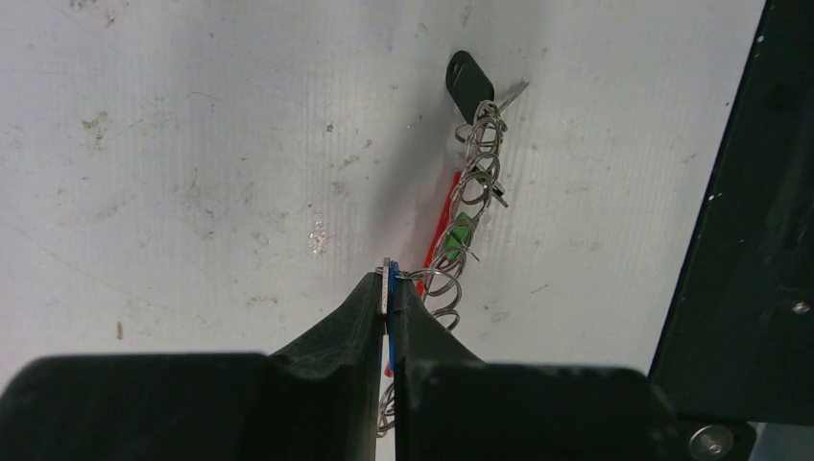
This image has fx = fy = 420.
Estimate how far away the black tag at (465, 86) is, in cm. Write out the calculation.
Physical size ~ 2.1 cm
Edges: (451, 96), (484, 74)
Apparent size = sqrt((484 - 451)**2 + (96 - 74)**2) = 40 px
Distance from the camera = focal length * physical size / apparent size = 420 * 2.1 / 40 = 22.1 cm
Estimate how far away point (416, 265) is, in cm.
25.1
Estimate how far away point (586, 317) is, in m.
0.264
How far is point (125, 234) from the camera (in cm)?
24.2
